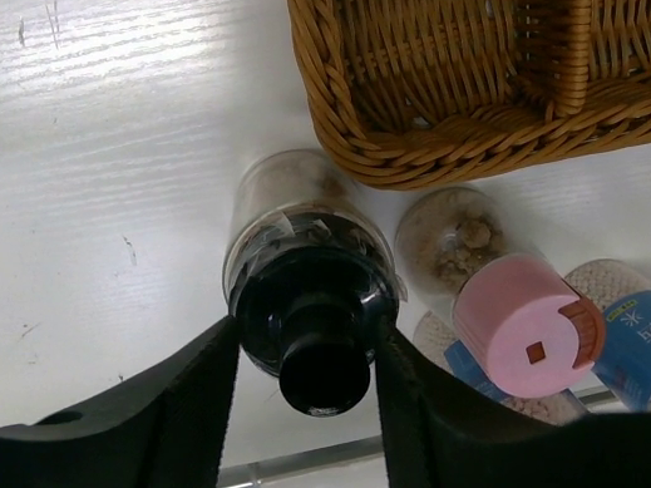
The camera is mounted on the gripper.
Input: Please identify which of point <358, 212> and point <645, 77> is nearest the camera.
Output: That's point <358, 212>.
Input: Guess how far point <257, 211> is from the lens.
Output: It's about 187 mm away.
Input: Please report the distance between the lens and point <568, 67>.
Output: Looks like 190 mm.
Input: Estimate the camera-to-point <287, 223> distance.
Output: Looks like 163 mm.
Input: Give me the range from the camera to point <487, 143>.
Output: I'd estimate 193 mm.
